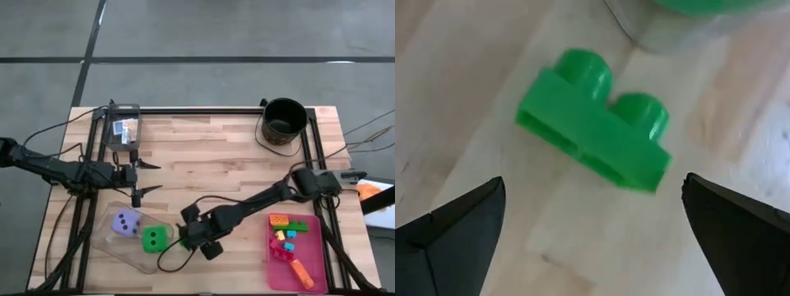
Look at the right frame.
**What is the fingertip distance to the small green two-stud brick @ column 594, row 131 (cm)?**
2.5

